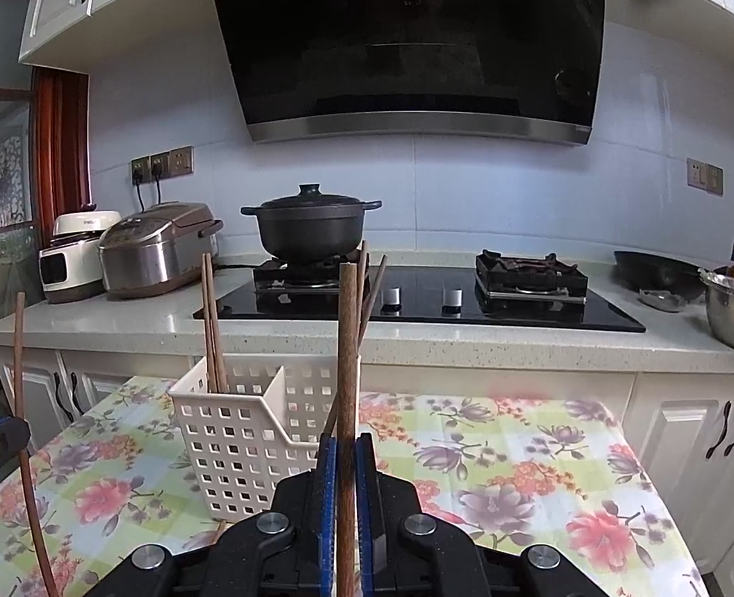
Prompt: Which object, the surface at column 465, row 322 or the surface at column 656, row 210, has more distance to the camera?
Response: the surface at column 656, row 210

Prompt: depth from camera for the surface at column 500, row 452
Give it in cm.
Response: 43.0 cm

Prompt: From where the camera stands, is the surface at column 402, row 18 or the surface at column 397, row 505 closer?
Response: the surface at column 397, row 505

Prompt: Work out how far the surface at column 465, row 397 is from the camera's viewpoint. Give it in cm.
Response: 56.1 cm

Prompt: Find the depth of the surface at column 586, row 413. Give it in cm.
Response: 50.1 cm

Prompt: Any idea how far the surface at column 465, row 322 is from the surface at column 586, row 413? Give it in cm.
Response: 23.4 cm

